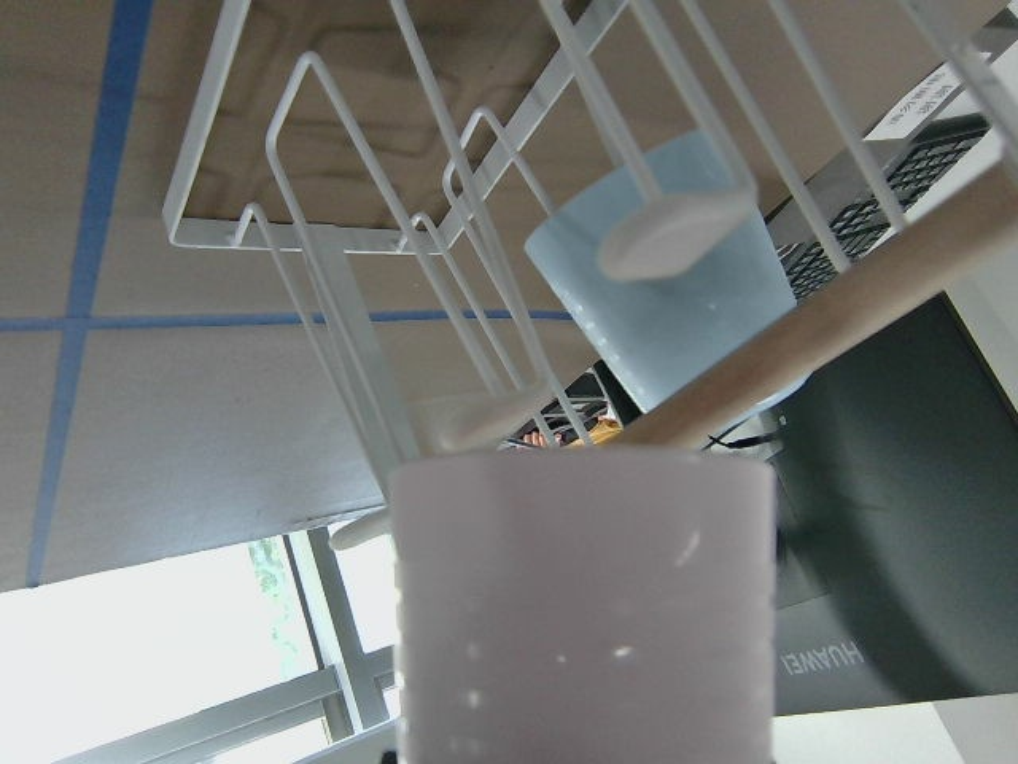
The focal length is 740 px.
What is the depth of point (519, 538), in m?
0.09
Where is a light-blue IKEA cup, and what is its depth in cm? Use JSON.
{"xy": [662, 330], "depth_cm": 22.5}
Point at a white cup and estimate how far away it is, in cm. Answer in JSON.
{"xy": [589, 589], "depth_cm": 9.1}
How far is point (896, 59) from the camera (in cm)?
38.9
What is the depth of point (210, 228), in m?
0.30
